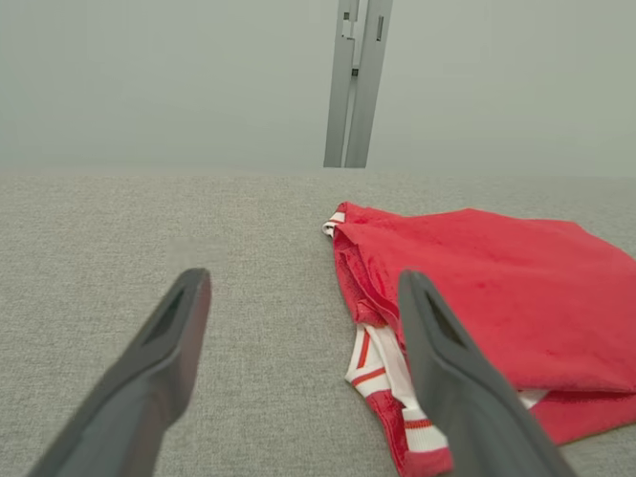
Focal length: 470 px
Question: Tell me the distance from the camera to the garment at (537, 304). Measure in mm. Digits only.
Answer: 281

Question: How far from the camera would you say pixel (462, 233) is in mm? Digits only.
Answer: 332

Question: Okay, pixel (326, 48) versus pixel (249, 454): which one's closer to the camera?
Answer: pixel (249, 454)

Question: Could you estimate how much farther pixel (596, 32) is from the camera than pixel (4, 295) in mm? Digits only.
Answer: 525

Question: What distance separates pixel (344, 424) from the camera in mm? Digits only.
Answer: 233

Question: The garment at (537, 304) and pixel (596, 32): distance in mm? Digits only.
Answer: 733

